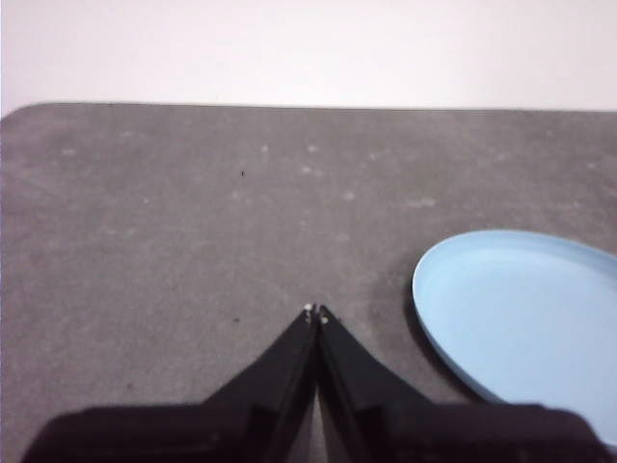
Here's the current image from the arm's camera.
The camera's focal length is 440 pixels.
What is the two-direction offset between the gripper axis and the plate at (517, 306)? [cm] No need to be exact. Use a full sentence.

The in-plane displacement from the gripper axis to the plate at (517, 306) amounts to 15cm to the right and 10cm down.

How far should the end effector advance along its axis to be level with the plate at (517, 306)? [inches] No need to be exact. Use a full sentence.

The forward offset of the plate at (517, 306) from the gripper's fingertips along the tool axis is 7in.

